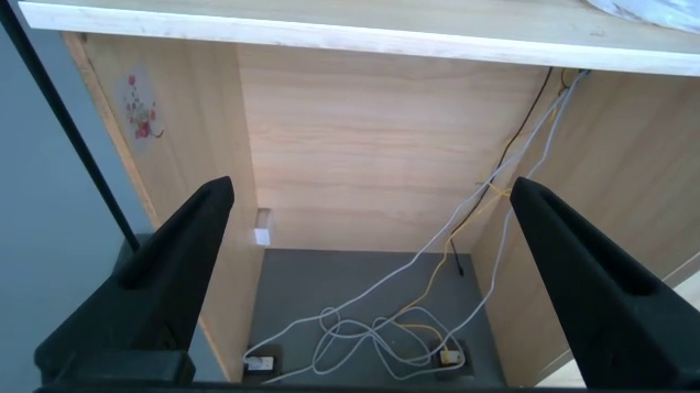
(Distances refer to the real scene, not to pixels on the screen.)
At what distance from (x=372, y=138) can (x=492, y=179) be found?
1.279 ft

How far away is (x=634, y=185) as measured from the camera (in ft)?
2.292

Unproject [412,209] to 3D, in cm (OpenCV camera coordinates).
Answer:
(20.2, 4.5, 119.4)

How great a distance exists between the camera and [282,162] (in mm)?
1034

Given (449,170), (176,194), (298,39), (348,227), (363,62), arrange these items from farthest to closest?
1. (348,227)
2. (449,170)
3. (363,62)
4. (176,194)
5. (298,39)

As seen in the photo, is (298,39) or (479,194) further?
(479,194)

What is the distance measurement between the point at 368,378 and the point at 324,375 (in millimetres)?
129

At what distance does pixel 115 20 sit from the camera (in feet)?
0.850

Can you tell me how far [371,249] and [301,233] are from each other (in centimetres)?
26.2

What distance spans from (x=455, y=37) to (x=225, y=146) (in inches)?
22.52

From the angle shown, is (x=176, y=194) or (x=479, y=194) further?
(x=479, y=194)

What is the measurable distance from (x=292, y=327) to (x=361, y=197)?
45.1cm

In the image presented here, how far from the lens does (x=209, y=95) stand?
0.630m

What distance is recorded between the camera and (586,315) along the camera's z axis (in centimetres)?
9.0

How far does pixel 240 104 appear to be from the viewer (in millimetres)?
871

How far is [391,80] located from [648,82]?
48.7 centimetres

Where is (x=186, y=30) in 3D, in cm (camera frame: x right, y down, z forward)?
(-11.4, -11.6, 26.3)

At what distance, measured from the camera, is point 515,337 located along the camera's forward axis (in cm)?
105.7

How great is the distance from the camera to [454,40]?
0.893ft

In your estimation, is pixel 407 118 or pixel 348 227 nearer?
pixel 407 118

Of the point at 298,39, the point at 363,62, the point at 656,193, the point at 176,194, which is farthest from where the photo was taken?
the point at 363,62

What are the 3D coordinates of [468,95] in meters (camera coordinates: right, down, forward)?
(0.289, -0.244, 0.911)

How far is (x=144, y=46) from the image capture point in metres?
0.384
